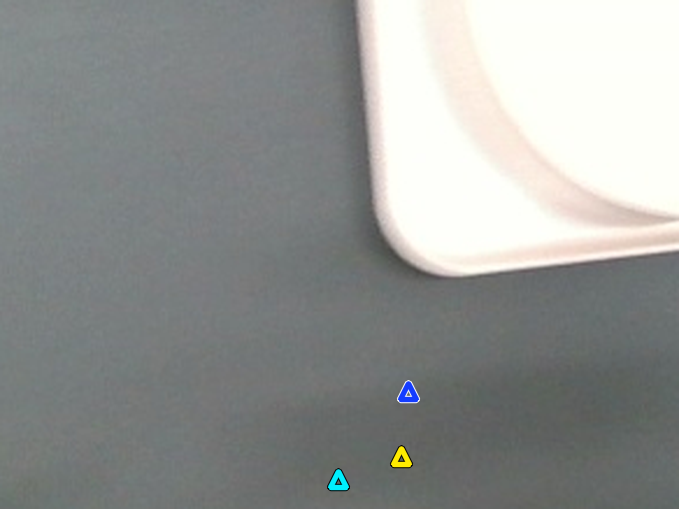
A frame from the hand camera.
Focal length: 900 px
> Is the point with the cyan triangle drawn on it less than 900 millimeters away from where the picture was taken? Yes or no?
yes
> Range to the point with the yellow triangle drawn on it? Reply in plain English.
From where the picture was taken, the point with the yellow triangle drawn on it is about 400 millimeters away.
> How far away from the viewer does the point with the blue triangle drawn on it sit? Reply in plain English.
The range from the camera to the point with the blue triangle drawn on it is 395 millimeters.
